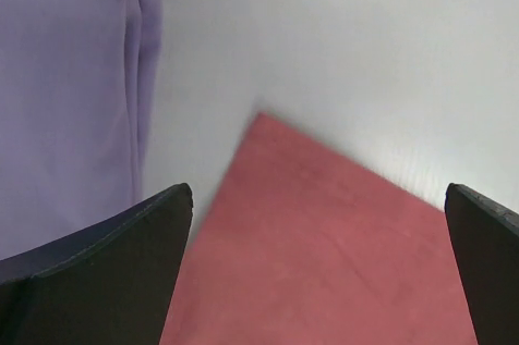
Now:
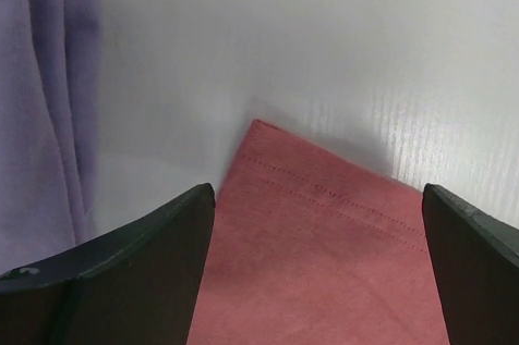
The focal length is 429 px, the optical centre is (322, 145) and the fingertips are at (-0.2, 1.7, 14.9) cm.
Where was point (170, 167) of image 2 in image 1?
[194, 142]
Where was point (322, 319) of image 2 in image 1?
[301, 270]
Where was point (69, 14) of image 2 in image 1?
[142, 42]
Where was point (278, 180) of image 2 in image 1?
[274, 158]
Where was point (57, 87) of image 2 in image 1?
[130, 99]
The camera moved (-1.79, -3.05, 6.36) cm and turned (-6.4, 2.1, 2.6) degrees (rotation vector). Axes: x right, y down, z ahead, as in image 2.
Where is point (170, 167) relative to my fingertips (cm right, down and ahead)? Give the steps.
In image 1: (194, 142)
Lens distortion: small
With the camera's turn undone = (194, 142) rotated by (6.4, -2.1, -2.6) degrees = (175, 100)
Shift in y = 100 − 167 = -67 px
Pixels from centre = 100 − 145 = -45 px
Depth = (focal length × move down − pixels from centre × move ahead) / shift = (429 × (-3.05) − (-45) × 6.36) / (-67) = (-1308.45 − (-286.2)) / (-67) = -1022.25 / (-67) = 15.3 cm
Right of the camera = (x − centre x) × depth / focal length = (170 − 322) × 15.3 / 429 = -5.4 cm
Down from the camera = (y − centre y) × depth / focal length = (167 − 145) × 15.3 / 429 = 0.8 cm
Offset = (right, down, depth) − fingertips = (-5.4, 0.8, 15.3) − (-0.2, 1.7, 14.9) = (-5.2, -0.9, 0.4) cm
Between the fingers? no
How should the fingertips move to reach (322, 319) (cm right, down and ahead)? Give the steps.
In image 1: (301, 270)
Lens distortion: small
With the camera's turn undone = (301, 270) rotated by (6.4, -2.1, -2.6) degrees = (290, 221)
Shift in y = 221 − 319 = -98 px
Pixels from centre = 221 − 145 = 76 px
Depth = (focal length × move down − pixels from centre × move ahead) / shift = (429 × (-3.05) − 76 × 6.36) / (-98) = (-1308.45 − 483.36) / (-98) = -1791.81 / (-98) = 18.3 cm
Right of the camera = (x − centre x) × depth / focal length = (322 − 322) × 18.3 / 429 = 0.0 cm
Down from the camera = (y − centre y) × depth / focal length = (319 − 145) × 18.3 / 429 = 7.4 cm
Offset = (right, down, depth) − fingertips = (0.0, 7.4, 18.3) − (-0.2, 1.7, 14.9) = (0.2, 5.7, 3.4) cm
Between the fingers? no
